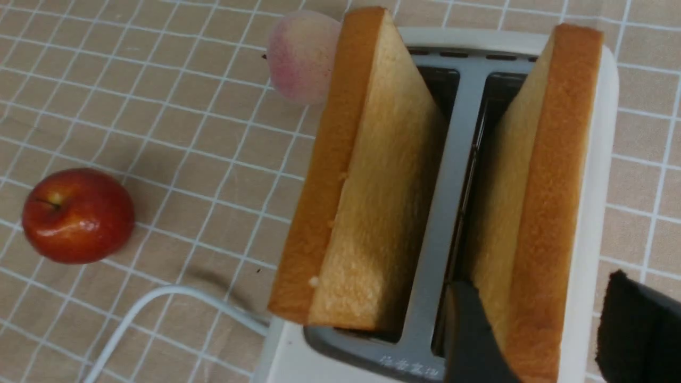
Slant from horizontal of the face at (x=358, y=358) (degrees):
11
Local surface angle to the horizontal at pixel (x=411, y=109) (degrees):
79
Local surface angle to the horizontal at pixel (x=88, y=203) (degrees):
49
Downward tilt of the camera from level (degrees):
64
